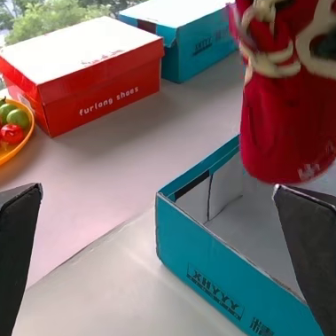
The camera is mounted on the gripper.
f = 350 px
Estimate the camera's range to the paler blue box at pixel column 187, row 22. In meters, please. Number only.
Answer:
0.509
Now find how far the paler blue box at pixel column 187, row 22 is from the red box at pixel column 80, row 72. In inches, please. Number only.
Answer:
7.3
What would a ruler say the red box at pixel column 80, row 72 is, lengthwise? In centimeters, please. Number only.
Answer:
22.1
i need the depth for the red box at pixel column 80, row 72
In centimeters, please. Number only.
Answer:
44.5
